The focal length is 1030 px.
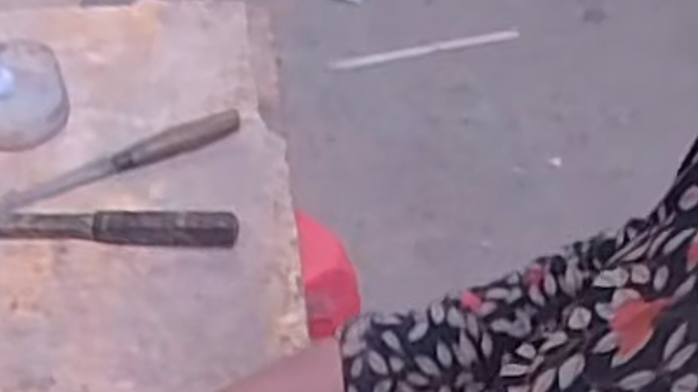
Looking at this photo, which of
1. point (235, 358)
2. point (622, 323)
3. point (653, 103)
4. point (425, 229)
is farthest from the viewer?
point (653, 103)

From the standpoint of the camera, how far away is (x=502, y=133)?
7.261ft

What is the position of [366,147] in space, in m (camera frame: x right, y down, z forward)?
(0.037, -0.101, 2.171)

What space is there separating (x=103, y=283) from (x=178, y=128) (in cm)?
16.8

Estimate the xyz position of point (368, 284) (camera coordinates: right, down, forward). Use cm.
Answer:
(3.3, 15.5, 179.7)

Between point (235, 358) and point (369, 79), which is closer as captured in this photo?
point (235, 358)

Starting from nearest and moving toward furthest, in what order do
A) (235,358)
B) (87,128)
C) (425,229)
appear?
(235,358) < (87,128) < (425,229)

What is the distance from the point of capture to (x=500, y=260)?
6.206 ft

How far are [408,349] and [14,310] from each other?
383mm

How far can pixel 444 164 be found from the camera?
213.2 centimetres

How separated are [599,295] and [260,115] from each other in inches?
25.49

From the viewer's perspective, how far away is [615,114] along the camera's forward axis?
2.239 metres

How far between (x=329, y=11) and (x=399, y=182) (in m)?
0.725

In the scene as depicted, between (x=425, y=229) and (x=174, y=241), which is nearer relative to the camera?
(x=174, y=241)

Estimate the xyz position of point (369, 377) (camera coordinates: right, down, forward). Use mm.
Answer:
(10, 87, 494)

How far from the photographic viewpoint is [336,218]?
191.3cm

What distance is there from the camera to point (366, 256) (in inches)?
72.53

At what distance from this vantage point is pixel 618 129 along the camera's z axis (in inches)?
86.13

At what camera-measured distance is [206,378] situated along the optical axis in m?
0.720

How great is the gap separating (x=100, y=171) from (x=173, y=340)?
0.197m

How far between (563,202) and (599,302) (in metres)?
1.718

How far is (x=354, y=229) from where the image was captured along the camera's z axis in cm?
189.5
